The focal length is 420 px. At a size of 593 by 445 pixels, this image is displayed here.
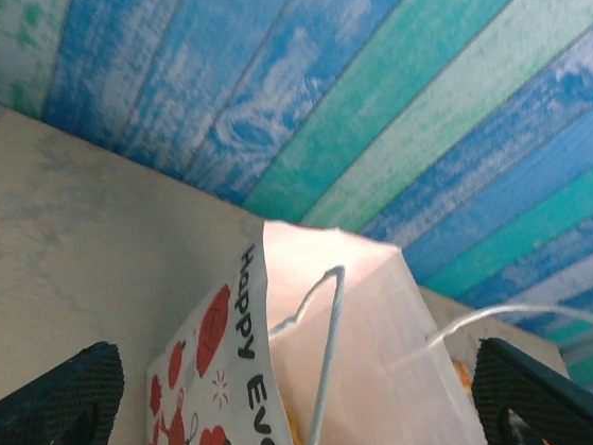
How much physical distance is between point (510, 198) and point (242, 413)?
0.562 m

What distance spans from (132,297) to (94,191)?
0.464 feet

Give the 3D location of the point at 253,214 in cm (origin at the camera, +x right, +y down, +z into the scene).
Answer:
(-6.5, -1.3, 62.5)

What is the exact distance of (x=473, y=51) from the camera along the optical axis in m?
0.459

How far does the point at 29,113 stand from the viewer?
1.680 ft

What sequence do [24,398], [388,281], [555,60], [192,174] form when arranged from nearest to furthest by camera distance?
[24,398], [388,281], [555,60], [192,174]

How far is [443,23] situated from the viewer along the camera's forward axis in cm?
43.8

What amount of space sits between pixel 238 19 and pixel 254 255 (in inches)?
12.25

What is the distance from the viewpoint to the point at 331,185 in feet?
1.995

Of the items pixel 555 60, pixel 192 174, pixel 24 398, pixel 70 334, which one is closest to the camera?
pixel 24 398

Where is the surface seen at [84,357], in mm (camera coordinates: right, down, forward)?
(-42, 27, 82)

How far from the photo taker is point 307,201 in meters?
0.631

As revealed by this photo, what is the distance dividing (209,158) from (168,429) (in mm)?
361

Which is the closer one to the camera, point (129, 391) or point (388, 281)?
point (388, 281)

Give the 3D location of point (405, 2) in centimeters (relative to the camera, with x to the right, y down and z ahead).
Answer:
(11.2, -22.6, 42.1)

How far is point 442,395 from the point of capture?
0.849 feet

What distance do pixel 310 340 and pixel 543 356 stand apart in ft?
2.417

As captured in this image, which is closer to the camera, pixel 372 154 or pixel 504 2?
pixel 504 2

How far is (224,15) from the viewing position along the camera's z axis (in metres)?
0.430

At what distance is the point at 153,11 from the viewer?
16.76 inches

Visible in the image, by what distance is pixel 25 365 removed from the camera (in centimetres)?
35.7

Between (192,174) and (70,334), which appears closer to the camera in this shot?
(70,334)

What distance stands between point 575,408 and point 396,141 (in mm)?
516
